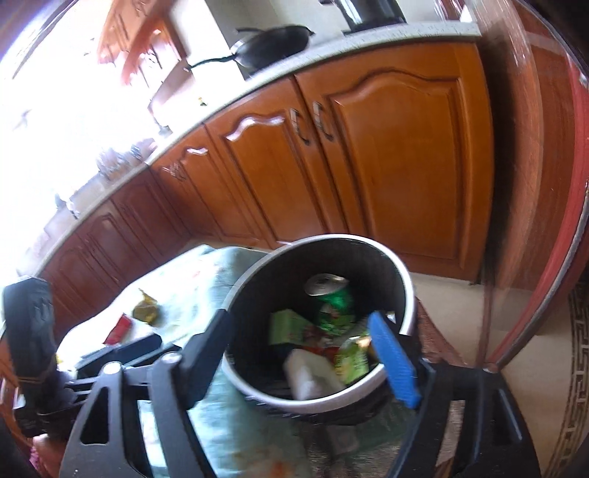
### Find which of point <252, 244> and the white crumpled wad @ <309, 374> lies farther from the camera.
point <252, 244>

### What depth would a depth sensor at the camera report for point <449, 360>? Report lengths in centimetres.
34.6 cm

### Estimate how far from the lens point <159, 372> is. Report lengths in centimetres.
6.4 cm

### Which is nearer to the camera, would you say: point <462, 189> or point <399, 206>?
point <462, 189>

### From the camera, how far is point <393, 216>? Report lengths in centimetres.
63.7 cm

